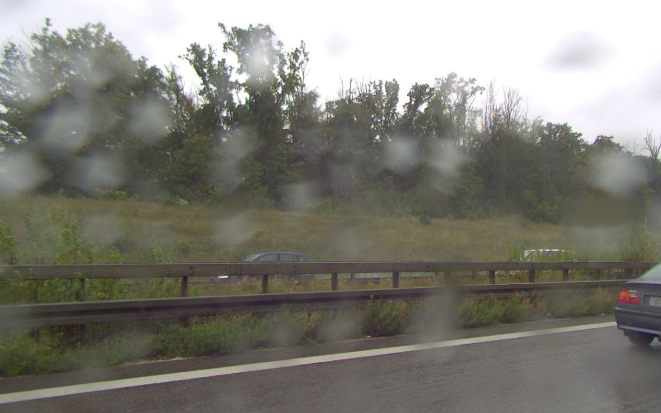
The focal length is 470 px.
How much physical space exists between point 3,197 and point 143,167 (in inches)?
656

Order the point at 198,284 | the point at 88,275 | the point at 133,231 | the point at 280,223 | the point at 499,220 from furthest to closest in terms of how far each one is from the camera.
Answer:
the point at 499,220, the point at 280,223, the point at 133,231, the point at 198,284, the point at 88,275

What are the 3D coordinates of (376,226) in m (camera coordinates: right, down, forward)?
(4.31, 1.78, 44.37)

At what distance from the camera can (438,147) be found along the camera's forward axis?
259 ft

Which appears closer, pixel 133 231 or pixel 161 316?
pixel 161 316

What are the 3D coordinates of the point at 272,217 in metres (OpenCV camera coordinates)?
(-4.97, 0.90, 39.85)

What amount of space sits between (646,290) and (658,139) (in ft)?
52.4

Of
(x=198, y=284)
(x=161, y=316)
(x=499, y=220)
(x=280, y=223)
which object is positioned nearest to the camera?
(x=161, y=316)

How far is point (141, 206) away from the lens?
3559cm

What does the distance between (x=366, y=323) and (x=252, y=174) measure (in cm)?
4501

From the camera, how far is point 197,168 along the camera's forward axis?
4608 cm

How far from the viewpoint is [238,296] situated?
690cm

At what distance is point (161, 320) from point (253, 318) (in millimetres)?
1466

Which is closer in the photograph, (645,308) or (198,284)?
(645,308)

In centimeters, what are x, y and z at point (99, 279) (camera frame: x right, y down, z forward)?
(-315, 95, 634)

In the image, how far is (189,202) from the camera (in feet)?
128

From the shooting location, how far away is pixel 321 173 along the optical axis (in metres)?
70.8

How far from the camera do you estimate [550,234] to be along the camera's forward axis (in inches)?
2253

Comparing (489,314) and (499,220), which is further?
(499,220)

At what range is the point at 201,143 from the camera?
160ft

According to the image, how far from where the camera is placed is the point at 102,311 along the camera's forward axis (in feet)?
19.7

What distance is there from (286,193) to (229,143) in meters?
12.3

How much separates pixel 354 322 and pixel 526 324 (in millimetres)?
4003
